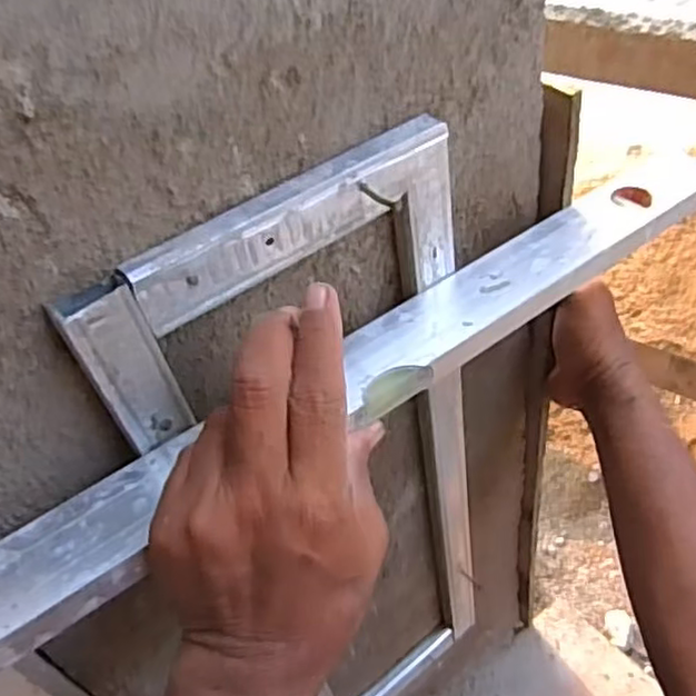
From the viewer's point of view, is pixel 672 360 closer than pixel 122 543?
No

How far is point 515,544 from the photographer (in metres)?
0.746

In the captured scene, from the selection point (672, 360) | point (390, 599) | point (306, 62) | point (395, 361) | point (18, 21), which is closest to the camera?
point (18, 21)

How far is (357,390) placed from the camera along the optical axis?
14.58 inches

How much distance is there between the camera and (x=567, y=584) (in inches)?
37.35

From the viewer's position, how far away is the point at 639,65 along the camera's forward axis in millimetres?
734

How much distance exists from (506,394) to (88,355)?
0.346 meters

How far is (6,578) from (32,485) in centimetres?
4.8

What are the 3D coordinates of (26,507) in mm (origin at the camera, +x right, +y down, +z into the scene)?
(-146, 76, 354)

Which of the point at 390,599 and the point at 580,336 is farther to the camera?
the point at 390,599

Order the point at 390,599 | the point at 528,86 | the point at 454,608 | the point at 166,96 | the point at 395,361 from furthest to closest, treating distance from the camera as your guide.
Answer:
1. the point at 454,608
2. the point at 390,599
3. the point at 528,86
4. the point at 395,361
5. the point at 166,96

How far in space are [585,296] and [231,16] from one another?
29.8 cm

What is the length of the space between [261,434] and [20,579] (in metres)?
0.122

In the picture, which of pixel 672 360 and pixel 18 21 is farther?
pixel 672 360

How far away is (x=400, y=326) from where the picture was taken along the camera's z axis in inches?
16.16

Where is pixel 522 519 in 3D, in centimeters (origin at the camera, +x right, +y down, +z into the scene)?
(17.8, 17.6, 72.1)

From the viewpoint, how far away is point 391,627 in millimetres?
643

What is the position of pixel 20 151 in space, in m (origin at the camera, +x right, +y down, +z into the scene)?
(-0.110, -0.063, 0.292)

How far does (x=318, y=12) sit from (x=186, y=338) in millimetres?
149

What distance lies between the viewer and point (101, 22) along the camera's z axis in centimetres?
29.2

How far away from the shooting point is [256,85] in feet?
1.102

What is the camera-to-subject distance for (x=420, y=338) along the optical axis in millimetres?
401

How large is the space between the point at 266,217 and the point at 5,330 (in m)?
0.115
